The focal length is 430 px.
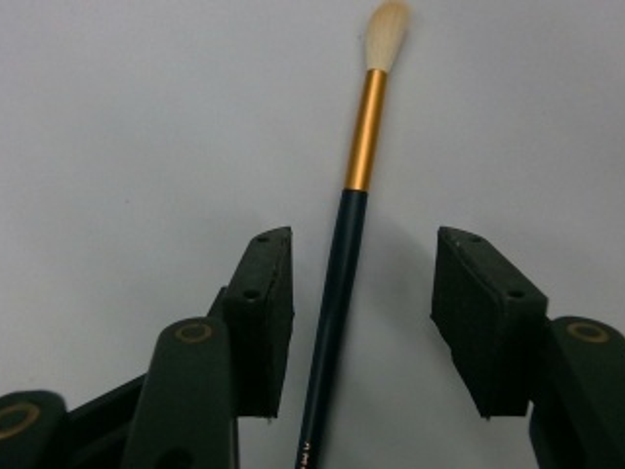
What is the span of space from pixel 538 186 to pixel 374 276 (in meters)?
0.055

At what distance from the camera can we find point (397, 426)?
0.389 ft

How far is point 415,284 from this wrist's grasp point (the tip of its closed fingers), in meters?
0.020

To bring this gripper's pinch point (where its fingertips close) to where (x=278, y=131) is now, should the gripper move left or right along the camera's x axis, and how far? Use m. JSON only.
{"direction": "left", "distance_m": 0.023}

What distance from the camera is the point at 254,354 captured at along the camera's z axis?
71 millimetres

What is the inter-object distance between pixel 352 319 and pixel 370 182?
0.040m

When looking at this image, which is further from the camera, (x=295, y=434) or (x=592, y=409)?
(x=295, y=434)

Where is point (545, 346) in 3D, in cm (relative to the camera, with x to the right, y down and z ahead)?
(3.8, 1.8, 6.7)

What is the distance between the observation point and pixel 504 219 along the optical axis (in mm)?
121

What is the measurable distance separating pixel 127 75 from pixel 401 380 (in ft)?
0.397

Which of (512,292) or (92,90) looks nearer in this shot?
(512,292)

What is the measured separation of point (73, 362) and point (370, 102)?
114mm

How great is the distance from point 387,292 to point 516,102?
0.222ft

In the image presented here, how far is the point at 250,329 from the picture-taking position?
70 mm

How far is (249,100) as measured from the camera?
12.7 centimetres

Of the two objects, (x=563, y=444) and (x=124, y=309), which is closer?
(x=563, y=444)

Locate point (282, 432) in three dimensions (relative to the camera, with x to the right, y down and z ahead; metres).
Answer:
(-0.008, 0.056, 0.120)

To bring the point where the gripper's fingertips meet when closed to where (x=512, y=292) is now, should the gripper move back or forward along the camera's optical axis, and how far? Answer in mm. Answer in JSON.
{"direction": "back", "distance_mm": 42}

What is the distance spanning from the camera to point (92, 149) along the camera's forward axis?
5.07 inches

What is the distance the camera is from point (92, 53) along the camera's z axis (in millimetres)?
131

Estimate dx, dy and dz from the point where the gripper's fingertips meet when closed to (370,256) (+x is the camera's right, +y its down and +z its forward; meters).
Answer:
(0.003, 0.000, 0.010)

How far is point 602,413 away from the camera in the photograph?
0.164ft

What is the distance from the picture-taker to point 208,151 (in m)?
0.127

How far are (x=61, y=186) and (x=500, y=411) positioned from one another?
0.129 m

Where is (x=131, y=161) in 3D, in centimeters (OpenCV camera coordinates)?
(-5.3, -2.2, 12.8)
